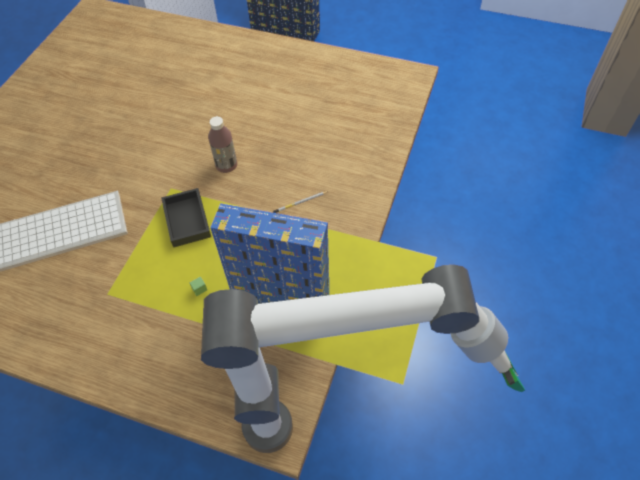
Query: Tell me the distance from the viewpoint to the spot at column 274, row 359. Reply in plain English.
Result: 119 centimeters from the camera.
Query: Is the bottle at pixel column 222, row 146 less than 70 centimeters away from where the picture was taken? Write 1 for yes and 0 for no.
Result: 0
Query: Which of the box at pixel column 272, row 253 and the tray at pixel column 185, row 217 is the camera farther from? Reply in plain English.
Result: The farther one is the tray.
